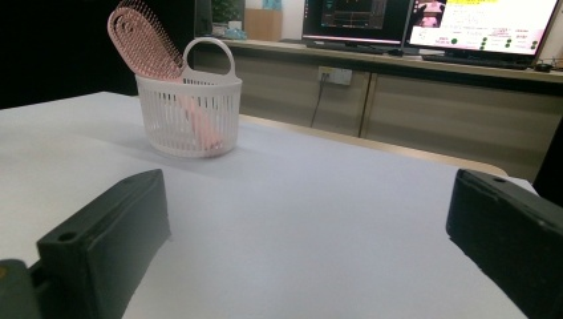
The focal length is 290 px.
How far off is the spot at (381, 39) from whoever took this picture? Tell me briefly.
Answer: The distance from the camera to the spot at (381, 39) is 1666 mm.
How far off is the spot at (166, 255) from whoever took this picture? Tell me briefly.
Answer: The distance from the camera to the spot at (166, 255) is 213 mm.
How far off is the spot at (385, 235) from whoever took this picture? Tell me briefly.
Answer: The distance from the camera to the spot at (385, 235) is 253 mm.
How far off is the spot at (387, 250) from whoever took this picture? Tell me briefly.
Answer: The distance from the camera to the spot at (387, 250) is 236 mm.
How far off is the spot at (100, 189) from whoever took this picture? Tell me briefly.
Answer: The distance from the camera to the spot at (100, 189) is 286 mm.
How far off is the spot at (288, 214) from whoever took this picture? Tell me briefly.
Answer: The distance from the camera to the spot at (288, 214) is 271 mm.
